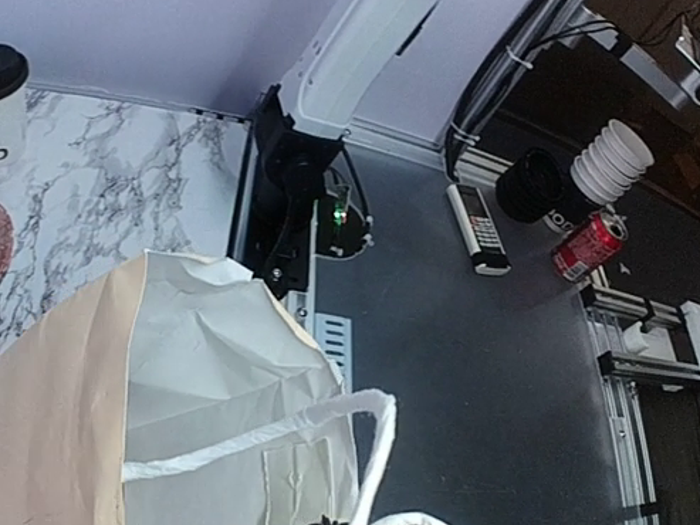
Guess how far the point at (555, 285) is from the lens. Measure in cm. It's roughly 64.8 centimetres from the lens.
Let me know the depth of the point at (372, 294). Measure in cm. 51.9 centimetres or so.
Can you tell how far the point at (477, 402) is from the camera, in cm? 49.0 centimetres or so.
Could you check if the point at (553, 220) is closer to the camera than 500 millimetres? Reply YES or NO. NO
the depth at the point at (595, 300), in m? The depth is 0.646 metres.
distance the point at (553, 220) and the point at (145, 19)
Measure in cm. 66.3 centimetres
